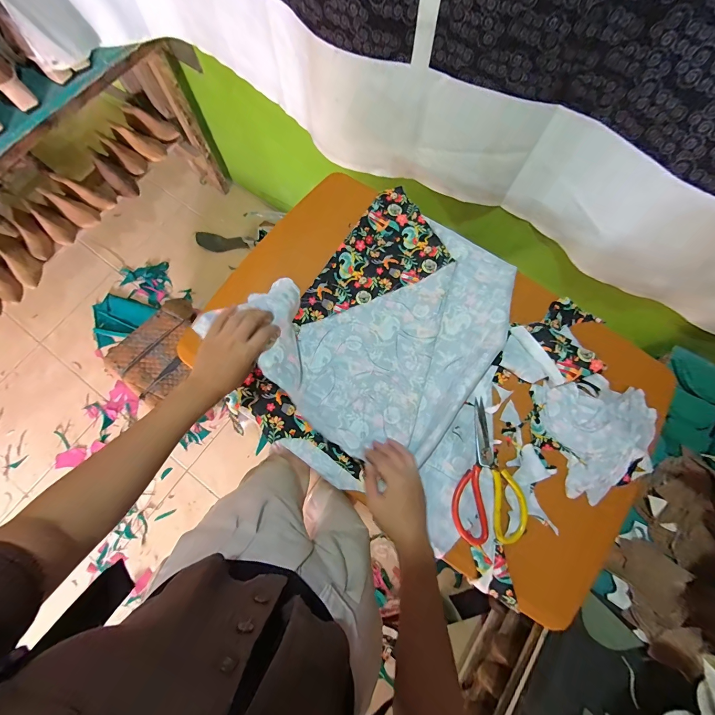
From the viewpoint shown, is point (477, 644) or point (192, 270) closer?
point (477, 644)

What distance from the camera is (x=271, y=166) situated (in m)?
1.236

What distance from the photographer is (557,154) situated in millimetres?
572

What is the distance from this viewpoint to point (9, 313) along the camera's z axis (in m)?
1.223

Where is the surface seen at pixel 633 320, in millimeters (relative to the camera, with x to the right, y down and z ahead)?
(628, -84, 735)

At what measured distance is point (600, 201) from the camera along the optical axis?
0.588 metres

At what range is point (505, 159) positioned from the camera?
617 mm

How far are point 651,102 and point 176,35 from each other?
1076mm

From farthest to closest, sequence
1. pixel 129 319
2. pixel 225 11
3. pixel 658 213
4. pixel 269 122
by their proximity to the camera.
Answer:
pixel 129 319 → pixel 269 122 → pixel 225 11 → pixel 658 213

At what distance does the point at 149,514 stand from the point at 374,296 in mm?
1126

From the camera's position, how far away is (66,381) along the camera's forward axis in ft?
4.001

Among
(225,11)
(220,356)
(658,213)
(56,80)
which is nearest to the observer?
(220,356)

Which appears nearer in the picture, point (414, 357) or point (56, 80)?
point (414, 357)

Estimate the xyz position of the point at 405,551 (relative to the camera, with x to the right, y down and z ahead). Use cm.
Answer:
(5.6, 22.5, 37.5)

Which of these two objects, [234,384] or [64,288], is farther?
[64,288]

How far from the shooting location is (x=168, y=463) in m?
1.155

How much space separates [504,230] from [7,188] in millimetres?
1856

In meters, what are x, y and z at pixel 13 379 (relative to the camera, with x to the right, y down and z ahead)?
(-1.301, 0.084, 1.224)

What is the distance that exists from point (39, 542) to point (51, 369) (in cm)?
133.4

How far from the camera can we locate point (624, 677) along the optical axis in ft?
1.670

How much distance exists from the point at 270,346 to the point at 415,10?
0.524 meters

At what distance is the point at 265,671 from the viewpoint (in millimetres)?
216

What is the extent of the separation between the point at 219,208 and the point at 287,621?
1.477m
